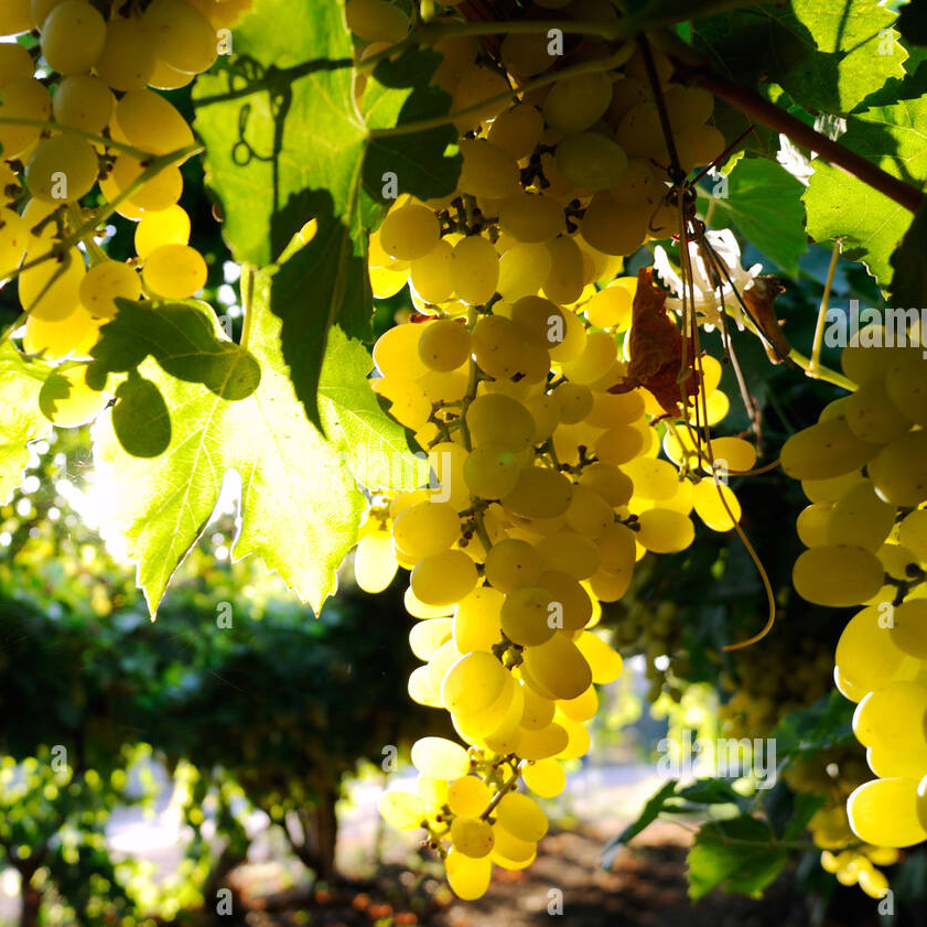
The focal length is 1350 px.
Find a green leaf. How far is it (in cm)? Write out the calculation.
Position in the image: (223, 444)
Edge pixels: (103, 416), (354, 536)
Size in the image = sqrt((354 - 103)^2 + (536 - 416)^2) = 278 px
Real size ≈ 8.8 cm
Distance from the camera = focal length * real size / size in the image = 1350 * 8.8 / 278 = 42.7 cm
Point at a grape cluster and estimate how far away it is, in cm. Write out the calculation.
Position in the image: (534, 423)
Edge pixels: (476, 896), (540, 36)
Size in the image = sqrt((540 - 476)^2 + (896 - 36)^2) = 862 px
Real size ≈ 25.1 cm
Distance from the camera = focal length * real size / size in the image = 1350 * 25.1 / 862 = 39.3 cm
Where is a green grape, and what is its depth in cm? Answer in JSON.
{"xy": [915, 467], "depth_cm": 33.0}
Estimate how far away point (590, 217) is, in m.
0.382
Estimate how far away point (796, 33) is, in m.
0.429
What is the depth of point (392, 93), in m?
0.343
